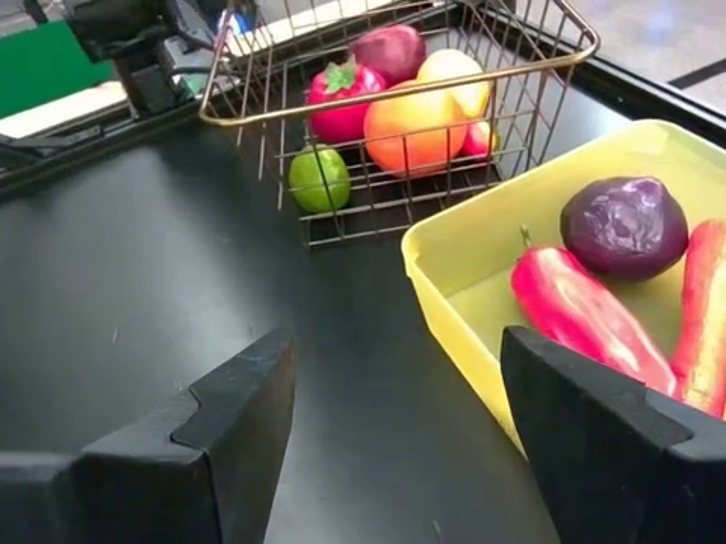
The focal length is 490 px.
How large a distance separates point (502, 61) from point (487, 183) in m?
0.201

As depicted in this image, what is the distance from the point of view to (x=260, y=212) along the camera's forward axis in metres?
0.401

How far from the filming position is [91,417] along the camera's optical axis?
11.74 inches

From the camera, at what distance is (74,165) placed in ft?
1.629

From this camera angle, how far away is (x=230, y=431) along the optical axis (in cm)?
6.4

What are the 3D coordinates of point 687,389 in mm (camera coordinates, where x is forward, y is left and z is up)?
(222, -148, -53)

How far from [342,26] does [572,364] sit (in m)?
0.587

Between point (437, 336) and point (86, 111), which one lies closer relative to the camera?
point (437, 336)

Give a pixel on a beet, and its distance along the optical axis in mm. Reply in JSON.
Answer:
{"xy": [626, 224], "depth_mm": 264}

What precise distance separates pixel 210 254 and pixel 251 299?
0.062 meters

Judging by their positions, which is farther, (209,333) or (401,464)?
(209,333)

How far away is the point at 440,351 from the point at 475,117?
185 mm

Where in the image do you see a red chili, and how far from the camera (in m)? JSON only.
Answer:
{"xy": [587, 315], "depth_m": 0.254}

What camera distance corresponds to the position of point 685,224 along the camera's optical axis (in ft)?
0.884

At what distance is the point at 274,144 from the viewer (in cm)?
46.4

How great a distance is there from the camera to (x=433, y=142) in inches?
13.82

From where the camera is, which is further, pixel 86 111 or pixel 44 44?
pixel 44 44

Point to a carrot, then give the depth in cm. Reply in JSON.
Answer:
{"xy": [723, 295], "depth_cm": 24.3}

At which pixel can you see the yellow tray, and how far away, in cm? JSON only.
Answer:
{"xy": [527, 191], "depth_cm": 28.8}

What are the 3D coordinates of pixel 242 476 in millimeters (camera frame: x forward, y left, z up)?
(70, 17, -29)

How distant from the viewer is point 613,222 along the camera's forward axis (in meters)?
0.267
